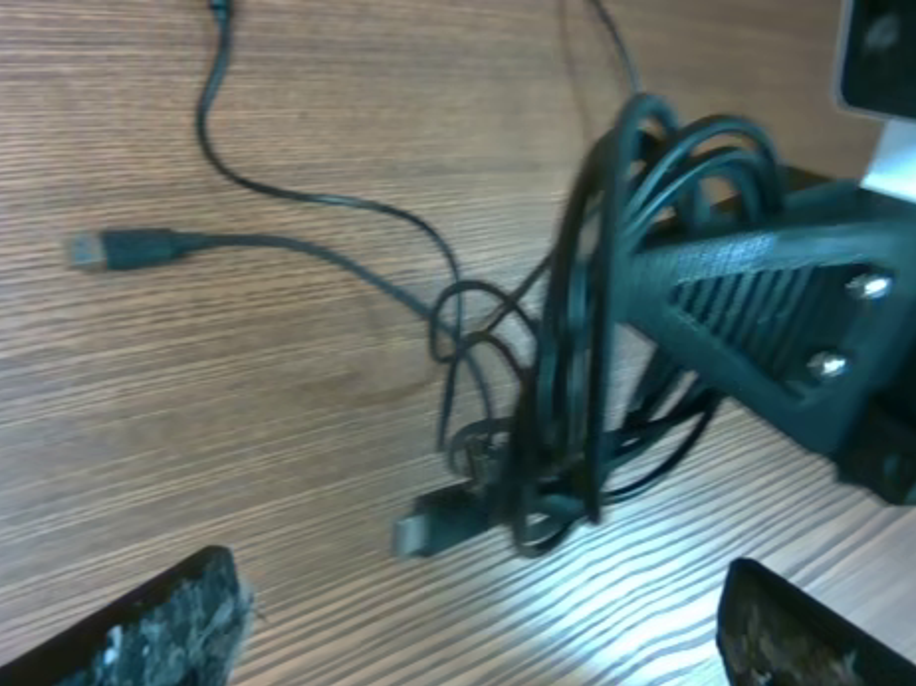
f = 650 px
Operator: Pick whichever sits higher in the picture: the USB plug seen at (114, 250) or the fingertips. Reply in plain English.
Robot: The USB plug seen at (114, 250) is higher in the picture.
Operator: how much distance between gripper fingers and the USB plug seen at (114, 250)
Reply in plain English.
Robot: Around 218 mm to the USB plug seen at (114, 250).
